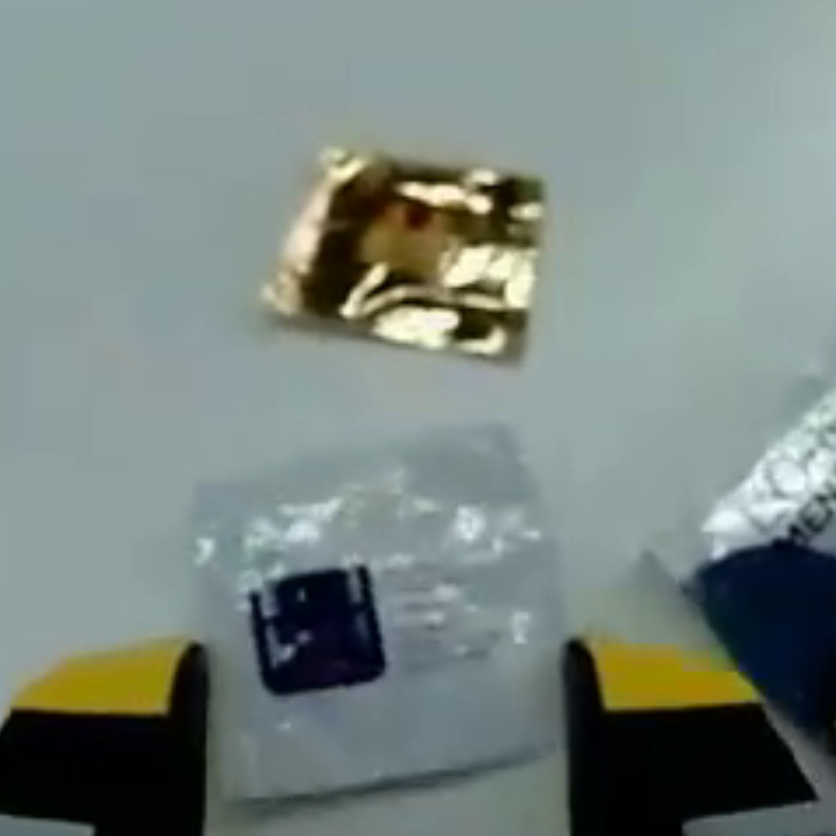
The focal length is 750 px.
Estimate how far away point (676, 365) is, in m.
0.169
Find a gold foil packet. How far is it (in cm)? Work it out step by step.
Location: (404, 253)
Endpoints: (289, 235), (531, 269)
Size in pixels = √((531 - 289)² + (269 - 235)²) = 244 px
Physical size ≈ 6.4 cm
Depth = focal length × physical size / size in pixels = 750 × 6.4 / 244 = 19.7 cm
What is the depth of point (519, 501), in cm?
13.9
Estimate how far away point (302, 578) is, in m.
0.129
